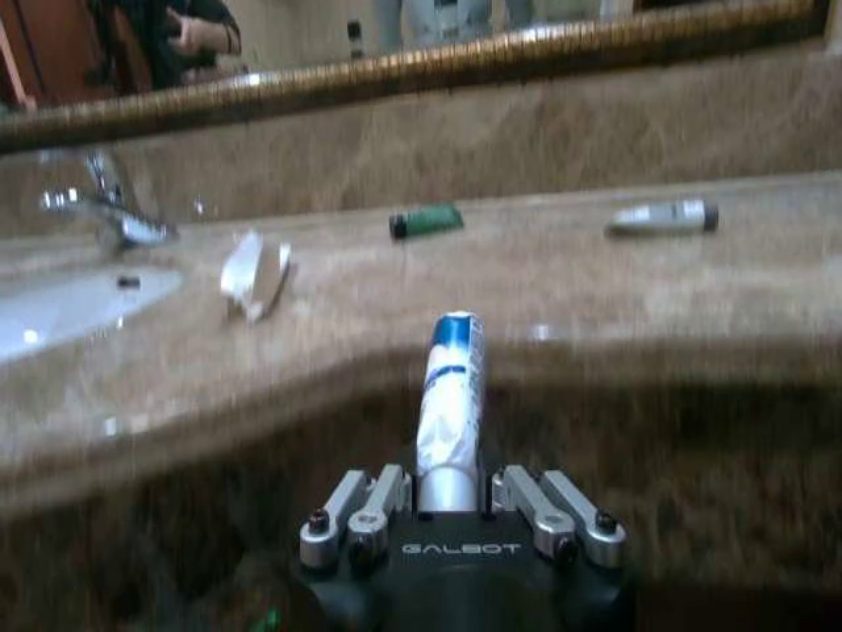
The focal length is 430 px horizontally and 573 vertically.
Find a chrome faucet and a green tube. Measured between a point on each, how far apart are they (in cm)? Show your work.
Chrome faucet: pixel (126, 229), depth: about 70.1 cm
Green tube: pixel (434, 217), depth: about 57.0 cm
Gap across the image: about 50.3 cm
Depth gap = 70.1 - 57.0 = 13.1 cm
Distance = sqrt(gap across the image^2 + depth gap^2) = sqrt(50.3^2 + 13.1^2) = 52.0 cm
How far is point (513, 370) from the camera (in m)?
0.34
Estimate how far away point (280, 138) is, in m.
0.71
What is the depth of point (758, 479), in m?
0.37
